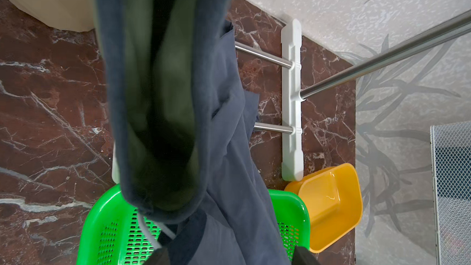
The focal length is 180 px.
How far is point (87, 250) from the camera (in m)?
0.209
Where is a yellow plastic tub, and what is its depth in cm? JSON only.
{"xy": [334, 206], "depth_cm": 55.2}
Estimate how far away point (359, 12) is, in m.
0.499
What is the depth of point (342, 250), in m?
0.566
